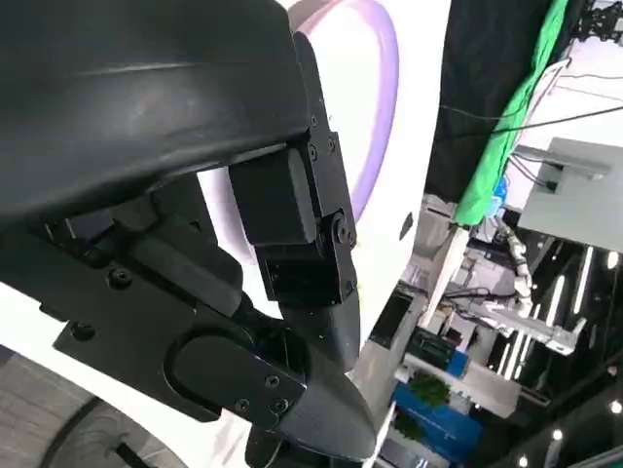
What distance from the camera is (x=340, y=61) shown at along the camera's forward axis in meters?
0.269

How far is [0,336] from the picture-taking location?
0.509 feet

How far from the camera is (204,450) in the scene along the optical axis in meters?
0.335

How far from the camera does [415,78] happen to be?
1.446 ft

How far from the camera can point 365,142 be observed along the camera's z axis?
36.4 centimetres

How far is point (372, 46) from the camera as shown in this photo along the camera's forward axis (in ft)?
0.990
